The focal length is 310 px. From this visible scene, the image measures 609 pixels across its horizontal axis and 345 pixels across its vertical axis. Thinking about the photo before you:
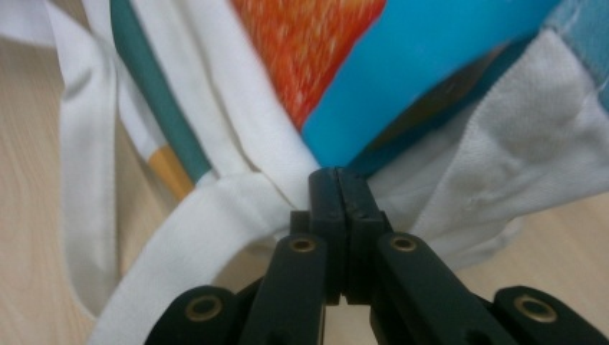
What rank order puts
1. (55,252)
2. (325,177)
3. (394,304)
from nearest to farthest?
(394,304) → (325,177) → (55,252)

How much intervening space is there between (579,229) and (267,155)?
0.639 ft

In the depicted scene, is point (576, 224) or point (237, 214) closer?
point (237, 214)

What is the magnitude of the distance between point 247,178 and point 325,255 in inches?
2.26

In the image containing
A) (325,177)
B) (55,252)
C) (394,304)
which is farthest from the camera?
(55,252)

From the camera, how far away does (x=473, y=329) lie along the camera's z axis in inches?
1.84

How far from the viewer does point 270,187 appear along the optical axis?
0.366ft

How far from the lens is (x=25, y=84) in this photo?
20.1cm

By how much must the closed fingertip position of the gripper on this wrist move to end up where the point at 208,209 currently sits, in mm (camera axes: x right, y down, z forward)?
(-44, 7, 2)

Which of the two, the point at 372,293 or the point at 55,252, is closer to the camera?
the point at 372,293

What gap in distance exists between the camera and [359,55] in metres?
0.11

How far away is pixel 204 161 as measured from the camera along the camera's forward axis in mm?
132

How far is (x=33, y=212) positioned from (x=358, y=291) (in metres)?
0.20

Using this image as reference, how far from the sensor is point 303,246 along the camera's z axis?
0.233ft

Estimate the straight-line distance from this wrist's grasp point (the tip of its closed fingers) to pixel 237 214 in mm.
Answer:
34

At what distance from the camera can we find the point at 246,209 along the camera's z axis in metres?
0.11

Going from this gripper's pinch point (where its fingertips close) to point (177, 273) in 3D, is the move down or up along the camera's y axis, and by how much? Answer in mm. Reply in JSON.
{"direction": "down", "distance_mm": 29}

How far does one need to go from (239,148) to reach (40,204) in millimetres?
140

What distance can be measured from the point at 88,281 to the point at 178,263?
0.10m

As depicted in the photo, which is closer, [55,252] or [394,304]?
[394,304]

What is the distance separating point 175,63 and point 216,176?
52 millimetres

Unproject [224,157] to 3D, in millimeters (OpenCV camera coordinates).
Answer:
(-32, -6, 125)

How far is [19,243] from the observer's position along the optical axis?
171mm

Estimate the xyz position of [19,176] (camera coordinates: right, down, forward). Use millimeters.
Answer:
(-168, 2, 183)

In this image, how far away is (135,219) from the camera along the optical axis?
17.7 centimetres

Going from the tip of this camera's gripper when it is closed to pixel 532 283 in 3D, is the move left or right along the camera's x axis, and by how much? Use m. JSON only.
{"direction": "right", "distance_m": 0.118}

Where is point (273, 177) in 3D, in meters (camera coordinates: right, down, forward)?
(-0.010, 0.002, 0.108)
